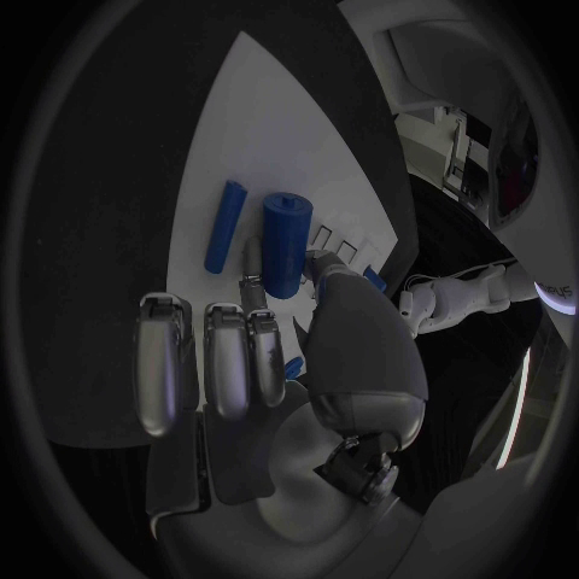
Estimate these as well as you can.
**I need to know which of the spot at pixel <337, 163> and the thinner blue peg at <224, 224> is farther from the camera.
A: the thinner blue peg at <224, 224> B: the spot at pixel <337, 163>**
B: the spot at pixel <337, 163>

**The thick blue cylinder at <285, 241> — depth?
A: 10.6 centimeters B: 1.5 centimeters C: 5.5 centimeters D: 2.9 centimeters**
A: 10.6 centimeters

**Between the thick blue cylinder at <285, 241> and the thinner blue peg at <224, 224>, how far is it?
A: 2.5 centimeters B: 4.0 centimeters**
B: 4.0 centimeters

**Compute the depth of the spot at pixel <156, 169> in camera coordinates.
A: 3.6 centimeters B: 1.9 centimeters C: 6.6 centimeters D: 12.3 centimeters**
C: 6.6 centimeters

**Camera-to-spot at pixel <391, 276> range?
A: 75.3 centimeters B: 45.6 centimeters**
B: 45.6 centimeters

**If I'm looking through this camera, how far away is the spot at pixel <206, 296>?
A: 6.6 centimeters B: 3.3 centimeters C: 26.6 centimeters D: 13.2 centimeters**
D: 13.2 centimeters

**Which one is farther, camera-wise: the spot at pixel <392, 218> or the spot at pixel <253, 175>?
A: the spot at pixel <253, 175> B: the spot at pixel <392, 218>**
B: the spot at pixel <392, 218>

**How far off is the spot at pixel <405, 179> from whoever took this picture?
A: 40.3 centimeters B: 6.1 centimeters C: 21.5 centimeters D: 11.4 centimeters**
C: 21.5 centimeters

